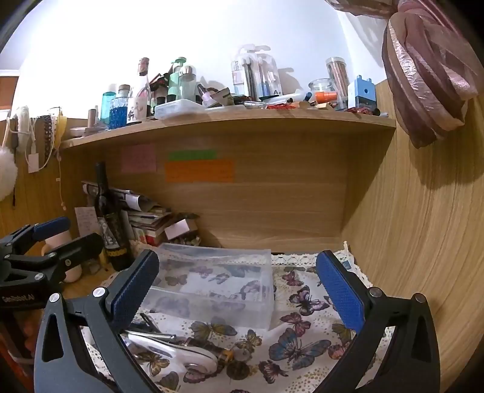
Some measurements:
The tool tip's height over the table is 21.1 cm.
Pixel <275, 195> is 15.5 cm above the table.
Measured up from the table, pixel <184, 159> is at 25.5 cm.
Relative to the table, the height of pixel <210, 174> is 21.0 cm.
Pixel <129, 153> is 28.8 cm above the table.
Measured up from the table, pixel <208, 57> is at 57.0 cm.
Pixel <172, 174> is 21.3 cm above the table.
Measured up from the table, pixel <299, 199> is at 14.7 cm.
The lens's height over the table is 28.2 cm.
